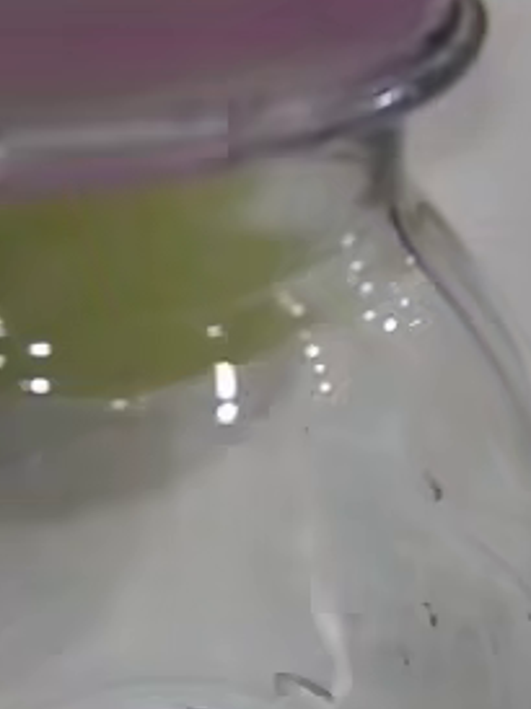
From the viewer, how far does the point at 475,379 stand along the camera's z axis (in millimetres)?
398

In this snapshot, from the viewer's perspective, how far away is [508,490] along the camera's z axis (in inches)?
14.15

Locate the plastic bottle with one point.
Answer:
(123, 518)

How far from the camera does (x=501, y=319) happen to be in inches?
16.71

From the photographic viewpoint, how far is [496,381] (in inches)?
15.67
